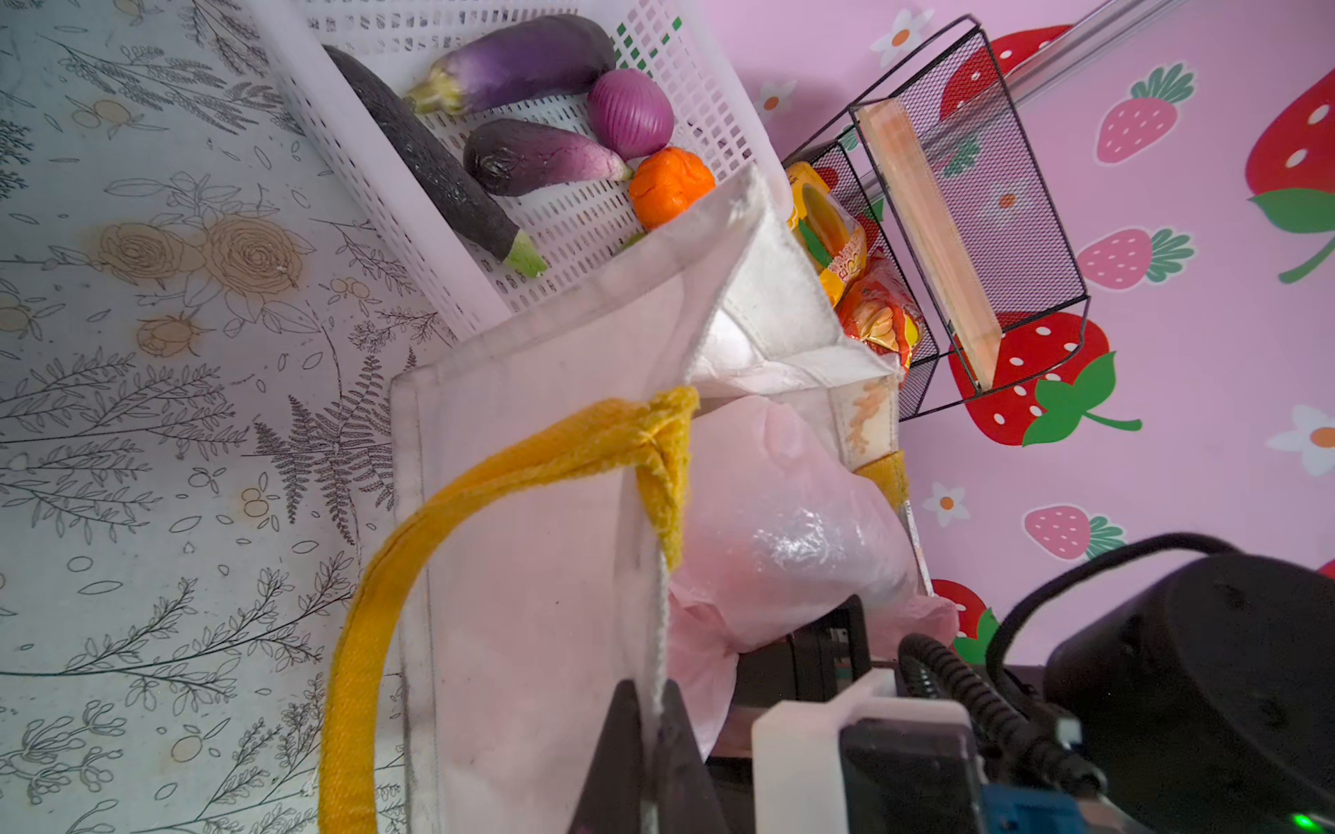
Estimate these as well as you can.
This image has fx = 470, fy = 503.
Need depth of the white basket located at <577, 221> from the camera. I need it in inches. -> 14.7
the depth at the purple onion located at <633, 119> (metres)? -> 0.366
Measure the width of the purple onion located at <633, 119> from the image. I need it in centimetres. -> 6.9
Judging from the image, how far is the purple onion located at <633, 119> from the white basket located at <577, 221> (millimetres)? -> 85
